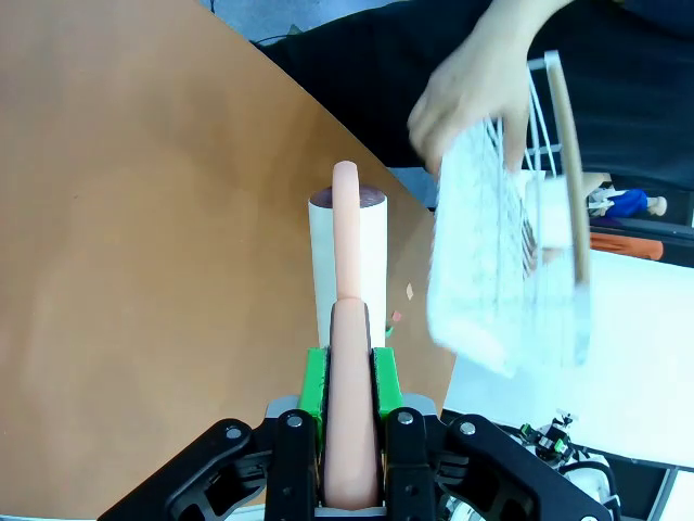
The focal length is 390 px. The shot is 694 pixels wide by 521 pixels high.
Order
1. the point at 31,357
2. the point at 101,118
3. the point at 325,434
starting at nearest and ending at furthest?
the point at 325,434
the point at 31,357
the point at 101,118

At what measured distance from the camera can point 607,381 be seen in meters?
1.30

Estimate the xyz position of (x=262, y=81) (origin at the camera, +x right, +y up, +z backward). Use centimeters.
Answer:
(-10.3, 22.9, -44.6)

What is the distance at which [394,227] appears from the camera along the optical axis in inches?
28.16

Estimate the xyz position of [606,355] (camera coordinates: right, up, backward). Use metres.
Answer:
(1.064, -0.362, -1.332)

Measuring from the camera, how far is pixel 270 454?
0.10 meters

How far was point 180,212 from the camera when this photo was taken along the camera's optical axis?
0.39 meters

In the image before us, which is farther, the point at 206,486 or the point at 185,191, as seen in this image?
the point at 185,191

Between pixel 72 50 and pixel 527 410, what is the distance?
1772mm

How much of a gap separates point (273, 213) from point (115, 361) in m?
0.26

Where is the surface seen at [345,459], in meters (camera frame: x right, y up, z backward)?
(0.000, -0.054, -0.102)

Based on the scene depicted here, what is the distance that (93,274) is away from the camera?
0.32 meters

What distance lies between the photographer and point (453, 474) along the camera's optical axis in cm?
9.9

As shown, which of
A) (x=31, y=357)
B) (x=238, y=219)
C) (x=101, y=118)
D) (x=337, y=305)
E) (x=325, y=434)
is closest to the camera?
(x=325, y=434)

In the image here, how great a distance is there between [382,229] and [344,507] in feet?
0.42

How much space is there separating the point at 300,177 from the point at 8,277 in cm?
37.8

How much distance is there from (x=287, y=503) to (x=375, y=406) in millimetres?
52

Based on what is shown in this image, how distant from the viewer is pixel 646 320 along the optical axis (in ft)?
4.13

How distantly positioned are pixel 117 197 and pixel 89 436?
0.25m

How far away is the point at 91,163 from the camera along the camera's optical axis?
30.5 cm

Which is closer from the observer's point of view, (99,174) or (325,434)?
(325,434)

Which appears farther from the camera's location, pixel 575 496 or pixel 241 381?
pixel 241 381

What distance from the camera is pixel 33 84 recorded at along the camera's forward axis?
24.1 centimetres
